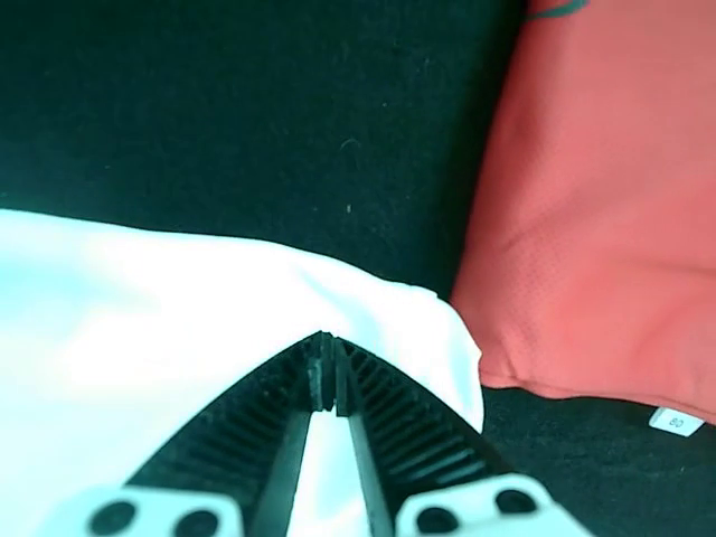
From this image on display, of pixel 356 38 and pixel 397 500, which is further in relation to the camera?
pixel 356 38

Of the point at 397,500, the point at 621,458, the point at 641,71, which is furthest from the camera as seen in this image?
the point at 621,458

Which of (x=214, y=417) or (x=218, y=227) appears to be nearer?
(x=214, y=417)

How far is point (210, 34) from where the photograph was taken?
0.470 ft

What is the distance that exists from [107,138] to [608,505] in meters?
0.206

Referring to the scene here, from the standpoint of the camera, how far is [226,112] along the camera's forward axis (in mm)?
148

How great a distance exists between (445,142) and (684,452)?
137mm

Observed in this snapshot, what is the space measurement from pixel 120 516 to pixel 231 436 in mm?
23

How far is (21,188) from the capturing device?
0.496 ft

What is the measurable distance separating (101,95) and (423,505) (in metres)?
0.137

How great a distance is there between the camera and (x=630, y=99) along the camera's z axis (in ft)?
0.417

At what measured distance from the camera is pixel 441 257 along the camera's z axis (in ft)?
0.519

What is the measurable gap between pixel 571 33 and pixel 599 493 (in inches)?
5.98

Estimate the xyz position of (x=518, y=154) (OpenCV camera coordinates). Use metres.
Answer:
(0.043, -0.028, 0.132)

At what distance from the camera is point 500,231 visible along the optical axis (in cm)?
13.2

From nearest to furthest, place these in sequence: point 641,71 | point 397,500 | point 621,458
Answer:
point 397,500 < point 641,71 < point 621,458

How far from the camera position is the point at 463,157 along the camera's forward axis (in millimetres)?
152

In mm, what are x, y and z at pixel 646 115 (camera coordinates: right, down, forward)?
(73, -37, 127)

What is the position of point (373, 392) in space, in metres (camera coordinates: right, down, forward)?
(0.004, 0.027, 0.106)

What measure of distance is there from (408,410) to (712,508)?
0.157 meters

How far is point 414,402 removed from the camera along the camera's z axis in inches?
4.00

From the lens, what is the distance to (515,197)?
0.428 feet
